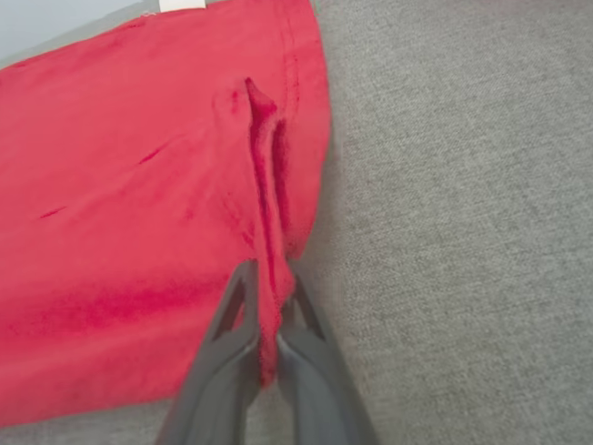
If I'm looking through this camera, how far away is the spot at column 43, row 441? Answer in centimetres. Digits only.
11.9

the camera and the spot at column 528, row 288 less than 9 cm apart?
No.

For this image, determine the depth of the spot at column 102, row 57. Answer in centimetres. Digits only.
25.9

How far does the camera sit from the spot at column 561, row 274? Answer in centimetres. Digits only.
11.8

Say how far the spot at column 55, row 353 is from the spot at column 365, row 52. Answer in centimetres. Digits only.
16.8

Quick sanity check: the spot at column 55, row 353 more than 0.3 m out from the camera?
No.

